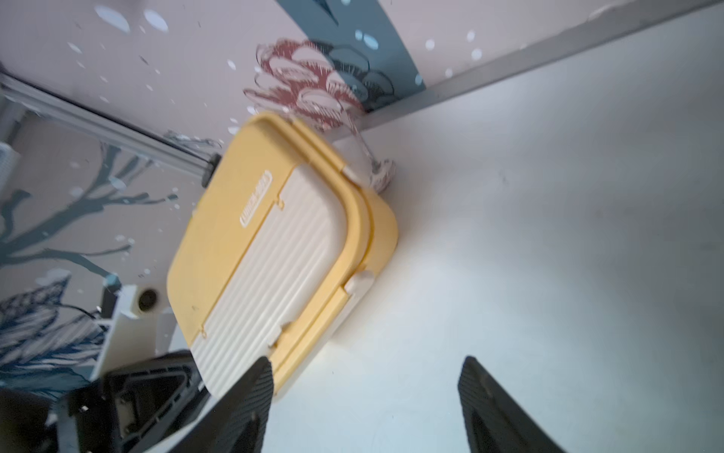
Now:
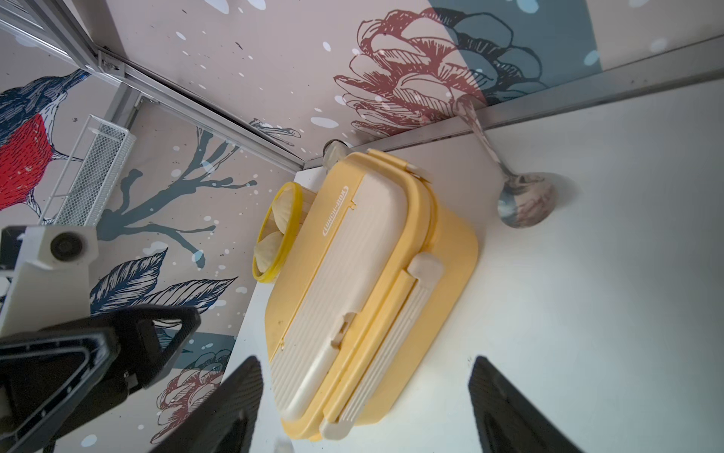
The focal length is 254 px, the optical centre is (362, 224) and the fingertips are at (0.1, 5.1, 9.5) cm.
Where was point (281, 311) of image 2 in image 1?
[195, 297]
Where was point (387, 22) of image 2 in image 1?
[278, 48]
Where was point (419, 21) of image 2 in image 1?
[302, 48]
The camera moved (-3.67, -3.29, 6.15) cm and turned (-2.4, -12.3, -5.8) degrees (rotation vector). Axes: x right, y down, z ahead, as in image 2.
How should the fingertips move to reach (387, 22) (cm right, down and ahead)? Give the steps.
Same point in image 1: (278, 48)
Lens distortion: small, but non-square pixels can throw off triangulation
Estimated depth: about 23.6 cm
Right of the camera: about 2.3 cm
Down from the camera: about -17.5 cm
From the fingertips = (right, down, depth) - fingertips = (2.3, -17.5, 23.6) - (0.1, 5.1, 9.5) = (2.2, -22.6, 14.1) cm
Would the fingertips close on that exact spot? no
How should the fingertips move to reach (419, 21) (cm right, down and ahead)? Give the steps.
Same point in image 1: (302, 48)
Lens distortion: small
Without the rotation = (302, 48) rotated by (2.4, 12.3, 5.8) degrees = (375, 33)
Disparity in x = 375 - 419 = -44 px
Pixels from centre = 375 - 362 = 13 px
Depth = (focal length * move right - pixels from centre * move ahead) / disparity = (254 * (-3.67) - 13 * 6.15) / (-44) = (-932.18 - 79.95) / (-44) = -1012.13 / (-44) = 23.0 cm
Right of the camera: about 5.1 cm
Down from the camera: about -17.1 cm
From the fingertips = (right, down, depth) - fingertips = (5.1, -17.1, 23.0) - (0.1, 5.1, 9.5) = (5.0, -22.2, 13.5) cm
Would the fingertips close on that exact spot? no
